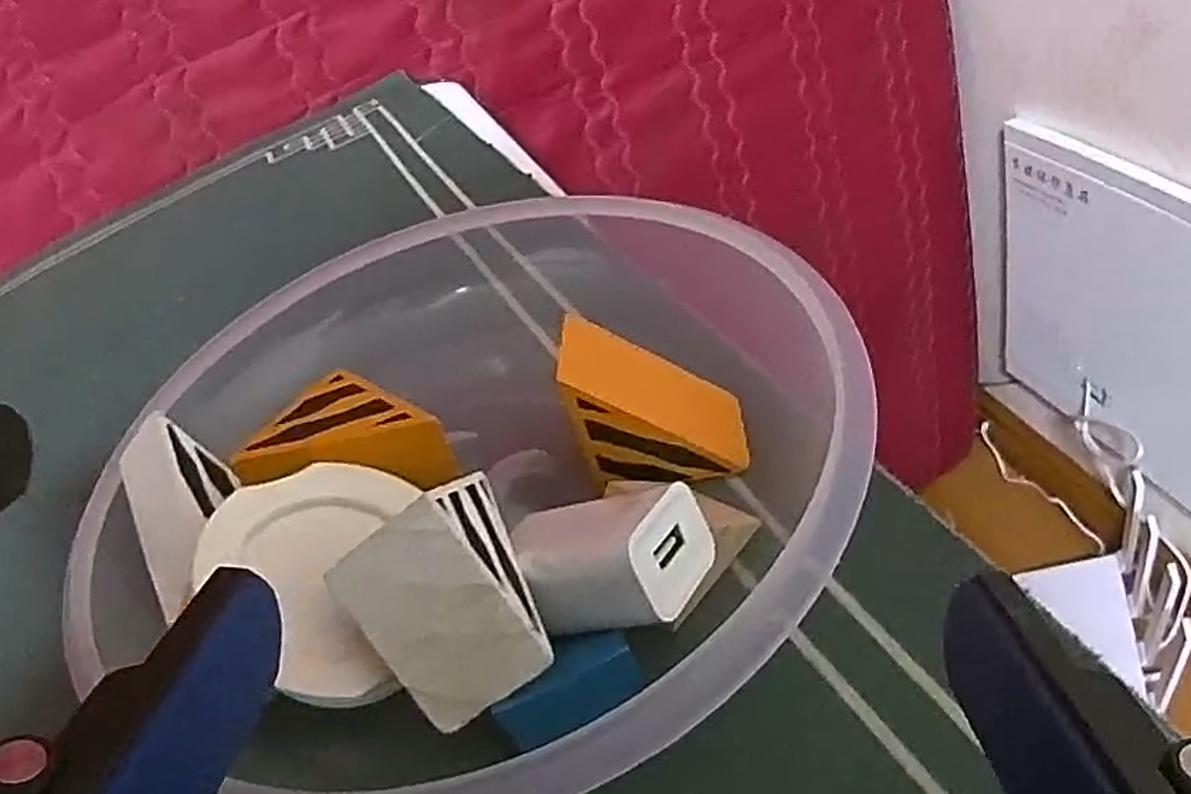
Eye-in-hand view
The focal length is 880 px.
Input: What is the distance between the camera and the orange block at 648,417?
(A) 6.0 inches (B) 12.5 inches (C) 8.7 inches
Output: C
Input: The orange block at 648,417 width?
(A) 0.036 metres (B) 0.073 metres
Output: A
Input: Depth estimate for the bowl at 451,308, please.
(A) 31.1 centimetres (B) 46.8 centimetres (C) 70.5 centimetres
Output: A
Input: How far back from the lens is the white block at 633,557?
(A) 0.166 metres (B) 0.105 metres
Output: A
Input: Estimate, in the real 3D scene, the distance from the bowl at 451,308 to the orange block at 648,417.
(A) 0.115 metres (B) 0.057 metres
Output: A
